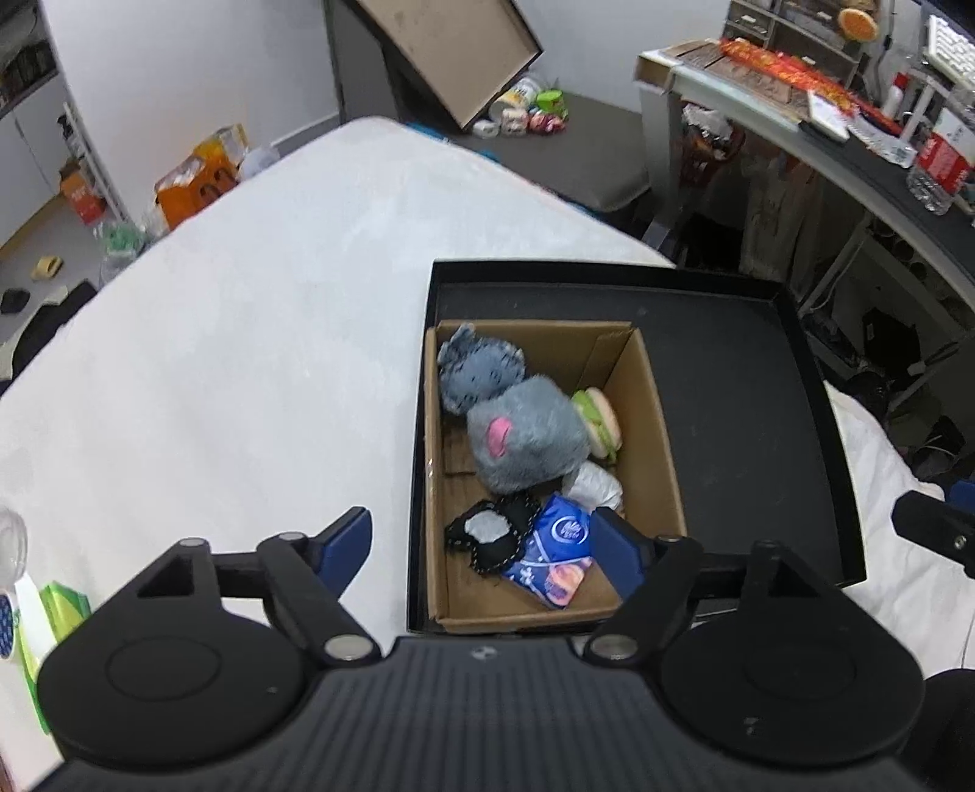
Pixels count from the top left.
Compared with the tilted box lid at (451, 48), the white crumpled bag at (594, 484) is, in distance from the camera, closer.
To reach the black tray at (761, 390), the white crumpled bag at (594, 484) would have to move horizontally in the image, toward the right.
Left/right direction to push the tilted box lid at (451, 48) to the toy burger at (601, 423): right.
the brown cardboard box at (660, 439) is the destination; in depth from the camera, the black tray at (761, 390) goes closer
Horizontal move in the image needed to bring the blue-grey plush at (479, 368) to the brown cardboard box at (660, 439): right.
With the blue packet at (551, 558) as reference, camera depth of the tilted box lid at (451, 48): farther.
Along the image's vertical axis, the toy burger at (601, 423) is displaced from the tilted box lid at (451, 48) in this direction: down.
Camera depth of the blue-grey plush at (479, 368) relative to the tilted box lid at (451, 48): closer.
